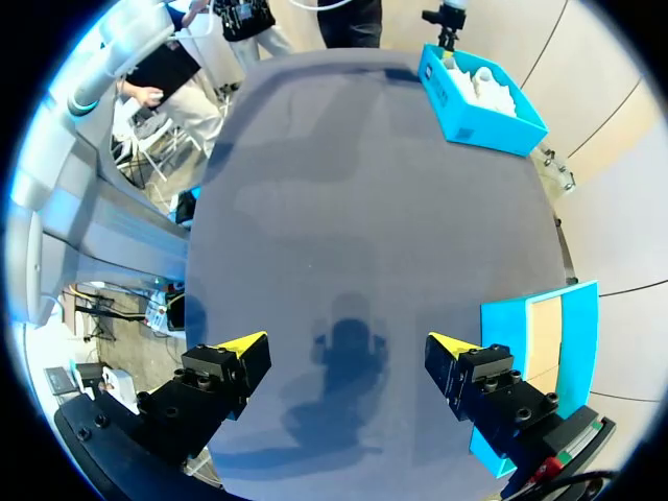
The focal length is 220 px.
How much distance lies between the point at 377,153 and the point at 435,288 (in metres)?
0.321

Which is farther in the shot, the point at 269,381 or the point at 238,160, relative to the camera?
the point at 238,160

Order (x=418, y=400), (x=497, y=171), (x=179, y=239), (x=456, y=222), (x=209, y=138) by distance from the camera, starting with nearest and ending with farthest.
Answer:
(x=418, y=400) < (x=456, y=222) < (x=497, y=171) < (x=179, y=239) < (x=209, y=138)

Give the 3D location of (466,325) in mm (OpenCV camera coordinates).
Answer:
(233, 136, 378)

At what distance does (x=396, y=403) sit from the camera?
34.8 cm

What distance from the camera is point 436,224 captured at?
0.423 m

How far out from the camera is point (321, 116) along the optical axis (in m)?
0.496

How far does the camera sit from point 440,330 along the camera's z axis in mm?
378

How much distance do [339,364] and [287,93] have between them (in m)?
0.747

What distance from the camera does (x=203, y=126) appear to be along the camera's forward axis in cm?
81.3

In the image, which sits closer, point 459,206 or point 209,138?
point 459,206

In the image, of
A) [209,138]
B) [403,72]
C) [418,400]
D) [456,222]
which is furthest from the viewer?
[209,138]

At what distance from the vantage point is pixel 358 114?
19.51 inches

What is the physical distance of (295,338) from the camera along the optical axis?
38.0 cm

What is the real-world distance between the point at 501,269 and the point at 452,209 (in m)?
0.176

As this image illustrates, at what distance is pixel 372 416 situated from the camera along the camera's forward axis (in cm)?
34.2

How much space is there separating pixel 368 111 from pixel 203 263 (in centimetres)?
56.4

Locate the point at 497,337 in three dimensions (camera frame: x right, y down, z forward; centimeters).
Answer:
(27.2, 14.8, 31.5)

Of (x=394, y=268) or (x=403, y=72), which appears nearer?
(x=394, y=268)

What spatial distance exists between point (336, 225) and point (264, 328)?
244 millimetres

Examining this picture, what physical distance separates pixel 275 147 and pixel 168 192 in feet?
5.484

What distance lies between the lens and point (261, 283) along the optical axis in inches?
15.89

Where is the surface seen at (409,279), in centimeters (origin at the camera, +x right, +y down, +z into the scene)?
(11.5, 4.2, 40.1)
